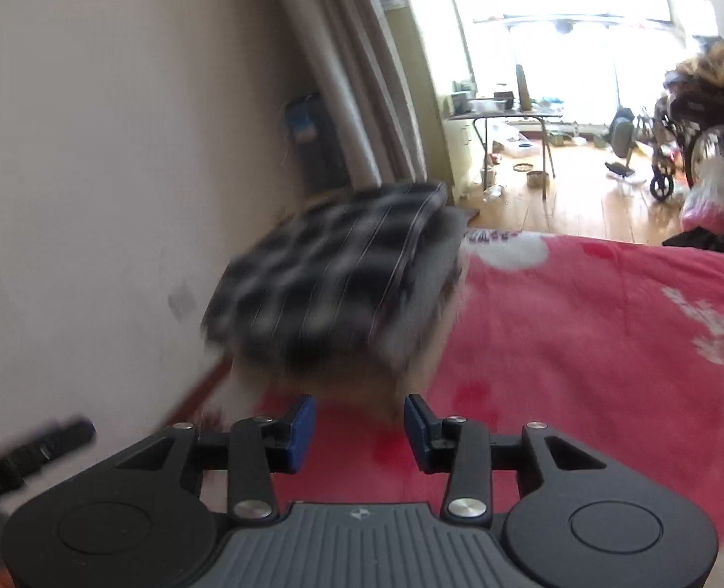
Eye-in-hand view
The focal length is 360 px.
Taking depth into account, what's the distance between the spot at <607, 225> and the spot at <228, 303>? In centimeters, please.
162.8
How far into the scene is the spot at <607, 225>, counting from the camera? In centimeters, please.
136.3
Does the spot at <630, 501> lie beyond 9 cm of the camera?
No
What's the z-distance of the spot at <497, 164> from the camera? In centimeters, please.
215.5
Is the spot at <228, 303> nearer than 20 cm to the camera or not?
No
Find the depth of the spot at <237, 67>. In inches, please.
42.4
